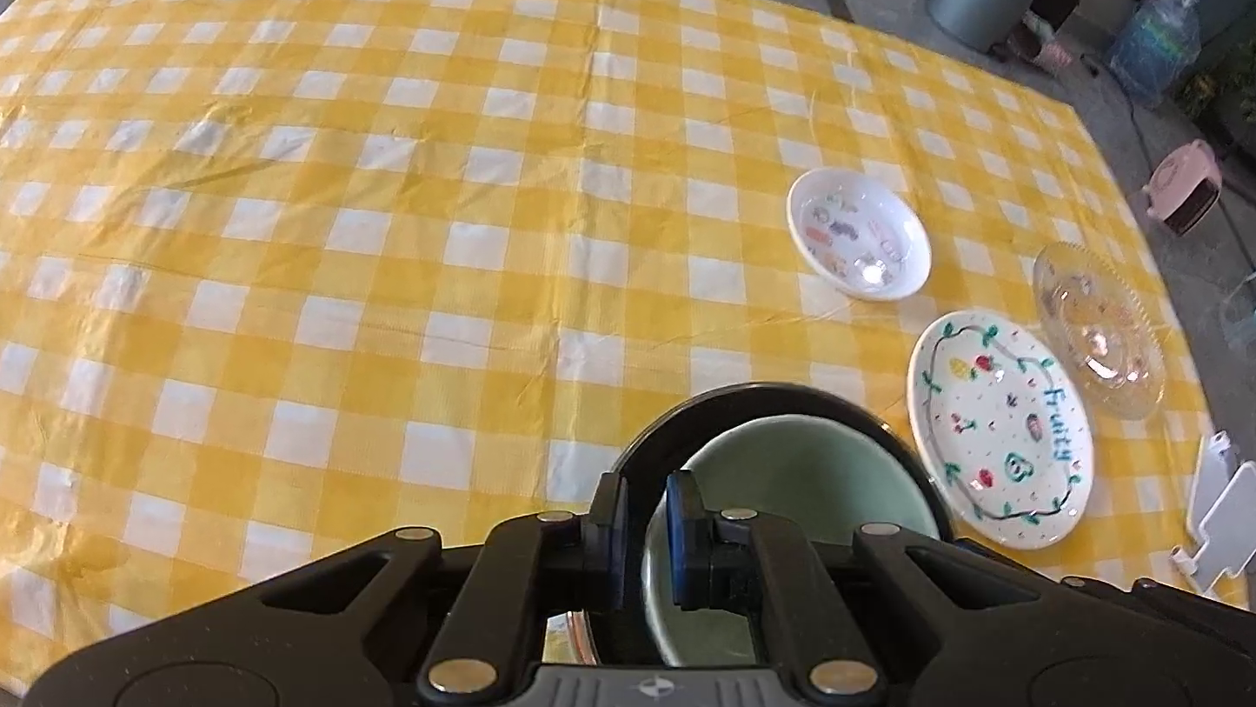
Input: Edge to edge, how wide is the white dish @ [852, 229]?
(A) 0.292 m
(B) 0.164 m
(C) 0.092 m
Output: (C)
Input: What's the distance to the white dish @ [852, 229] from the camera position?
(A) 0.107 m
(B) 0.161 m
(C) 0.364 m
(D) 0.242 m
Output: (C)
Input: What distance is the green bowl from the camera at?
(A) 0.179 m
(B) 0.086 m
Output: (A)
